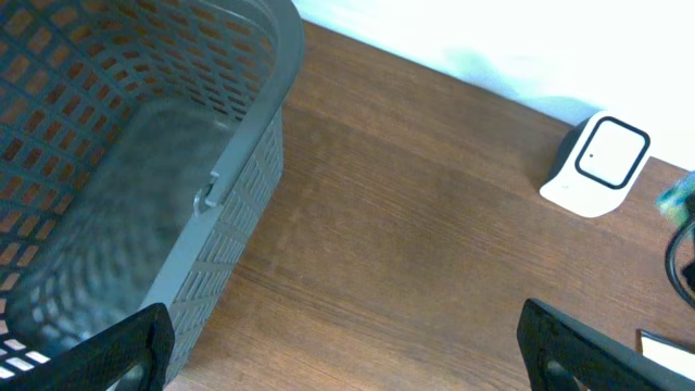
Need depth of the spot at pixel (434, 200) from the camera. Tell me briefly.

Looks like 529 mm.

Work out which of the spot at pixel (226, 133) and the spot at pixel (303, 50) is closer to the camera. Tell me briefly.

The spot at pixel (303, 50), it seems.

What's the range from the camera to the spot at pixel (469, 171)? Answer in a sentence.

It's about 543 mm away.

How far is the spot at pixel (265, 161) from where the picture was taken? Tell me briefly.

About 356 mm from the camera.

